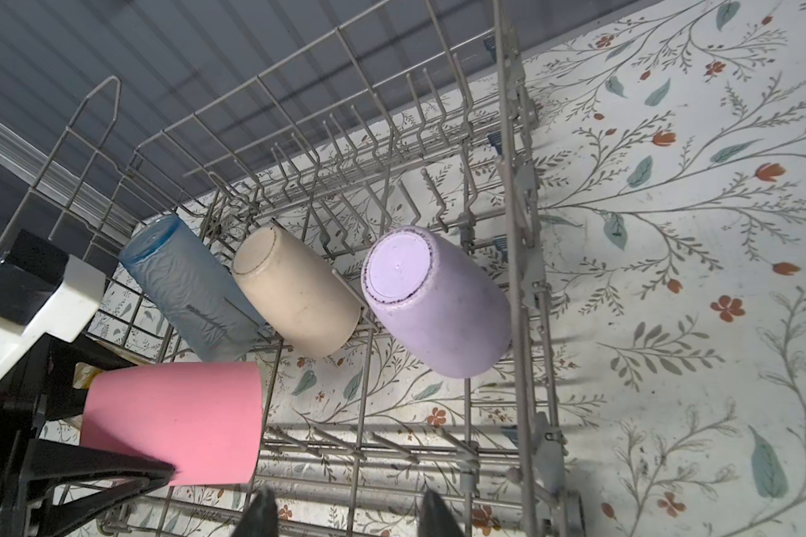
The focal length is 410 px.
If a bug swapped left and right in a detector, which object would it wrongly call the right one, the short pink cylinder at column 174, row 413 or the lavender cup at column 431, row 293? The short pink cylinder.
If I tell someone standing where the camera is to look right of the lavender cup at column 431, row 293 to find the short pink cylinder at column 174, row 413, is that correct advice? No.
